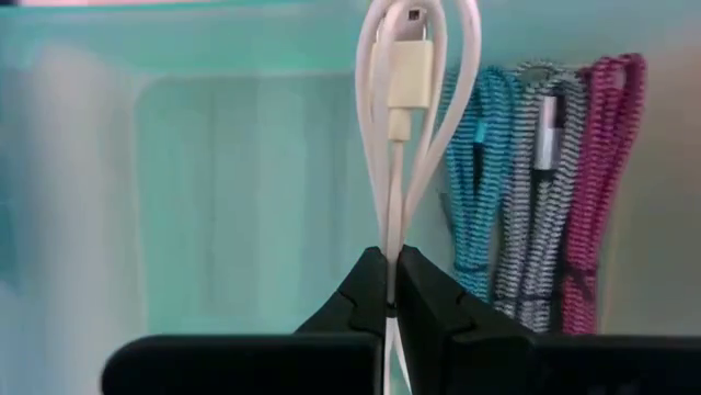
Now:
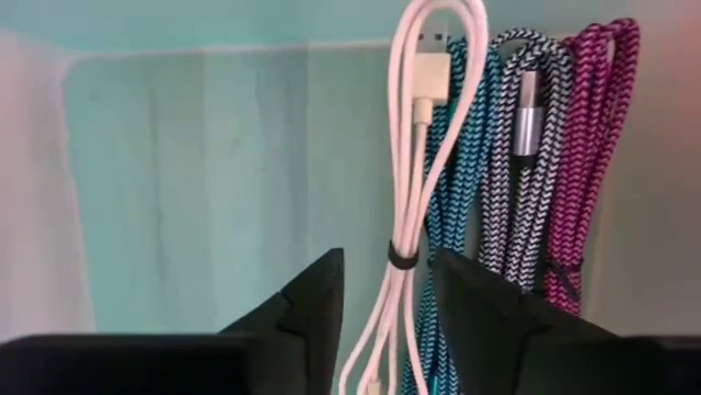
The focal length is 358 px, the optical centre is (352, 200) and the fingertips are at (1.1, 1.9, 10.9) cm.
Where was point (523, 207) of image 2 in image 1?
[542, 216]
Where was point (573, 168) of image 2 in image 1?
[588, 182]
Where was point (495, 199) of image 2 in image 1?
[516, 208]
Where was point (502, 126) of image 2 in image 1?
[524, 144]
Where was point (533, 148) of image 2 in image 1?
[553, 163]
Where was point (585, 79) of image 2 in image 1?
[598, 104]
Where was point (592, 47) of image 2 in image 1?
[603, 77]
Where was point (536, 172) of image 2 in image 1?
[554, 185]
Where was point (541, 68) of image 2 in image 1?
[560, 94]
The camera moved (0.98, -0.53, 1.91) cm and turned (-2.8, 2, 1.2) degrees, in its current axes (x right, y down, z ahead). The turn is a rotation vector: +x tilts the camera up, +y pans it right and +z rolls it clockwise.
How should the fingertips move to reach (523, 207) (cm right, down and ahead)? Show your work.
Same point in image 1: (542, 216)
Lens distortion: small, but the shift is too small to rely on once the turn is undone
Estimated depth ≈ 12.6 cm
Right of the camera = (x - centre x) × depth / focal length = (523 - 352) × 12.6 / 358 = 6.0 cm
Down from the camera = (y - centre y) × depth / focal length = (207 - 200) × 12.6 / 358 = 0.2 cm
Offset = (right, down, depth) - fingertips = (6.0, 0.2, 12.6) - (1.1, 1.9, 10.9) = (4.9, -1.7, 1.7) cm
Would the fingertips close on that exact spot? no
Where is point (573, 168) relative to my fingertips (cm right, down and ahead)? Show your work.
Same point in image 1: (588, 182)
Lens distortion: small
With the camera's turn undone = (588, 182) rotated by (2.8, -2, -1.2) degrees = (571, 160)
Disparity in y = 160 - 168 = -8 px, too small to triangulate
Estimated depth ≈ 12.0 cm
Right of the camera = (x - centre x) × depth / focal length = (573 - 352) × 12.0 / 358 = 7.4 cm
Down from the camera = (y - centre y) × depth / focal length = (168 - 200) × 12.0 / 358 = -1.1 cm
Offset = (right, down, depth) - fingertips = (7.4, -1.1, 12.0) - (1.1, 1.9, 10.9) = (6.3, -3.0, 1.1) cm
Would the fingertips close on that exact spot? no
